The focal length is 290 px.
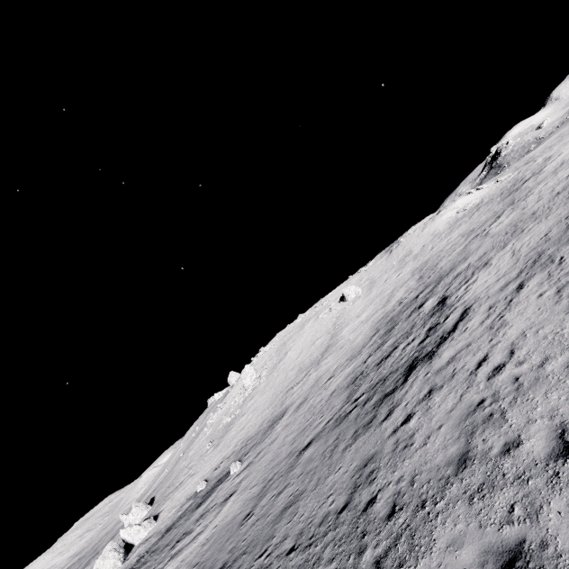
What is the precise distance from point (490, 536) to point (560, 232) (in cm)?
1506

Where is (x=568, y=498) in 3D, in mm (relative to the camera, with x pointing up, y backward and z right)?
(-3437, -4622, 4561)

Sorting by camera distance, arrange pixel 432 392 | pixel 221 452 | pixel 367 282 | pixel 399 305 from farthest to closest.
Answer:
pixel 367 282
pixel 221 452
pixel 399 305
pixel 432 392

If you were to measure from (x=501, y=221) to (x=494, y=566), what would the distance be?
28199 mm

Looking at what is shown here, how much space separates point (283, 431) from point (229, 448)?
14.4m

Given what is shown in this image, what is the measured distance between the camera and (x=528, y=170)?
3922 cm

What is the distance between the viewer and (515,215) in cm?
2399

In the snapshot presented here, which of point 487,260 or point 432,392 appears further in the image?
point 487,260

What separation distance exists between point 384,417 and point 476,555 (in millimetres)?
6964

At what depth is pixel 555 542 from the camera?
169 inches

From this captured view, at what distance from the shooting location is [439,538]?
569cm

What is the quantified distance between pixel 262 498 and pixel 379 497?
922 centimetres

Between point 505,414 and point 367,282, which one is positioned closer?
point 505,414

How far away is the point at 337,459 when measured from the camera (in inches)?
470

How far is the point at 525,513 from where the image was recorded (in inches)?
193

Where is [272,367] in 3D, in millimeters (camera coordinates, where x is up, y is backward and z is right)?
(-14481, -49870, -2048)

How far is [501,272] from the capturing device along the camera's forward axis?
15.6 meters

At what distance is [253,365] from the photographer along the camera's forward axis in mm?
60723

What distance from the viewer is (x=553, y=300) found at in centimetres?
962

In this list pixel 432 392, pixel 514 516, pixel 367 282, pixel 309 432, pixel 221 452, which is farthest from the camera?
pixel 367 282

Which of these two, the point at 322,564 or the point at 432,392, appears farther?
the point at 432,392

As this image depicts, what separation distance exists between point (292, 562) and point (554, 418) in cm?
814

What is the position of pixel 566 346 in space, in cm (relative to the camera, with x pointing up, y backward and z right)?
(-160, -741, 728)
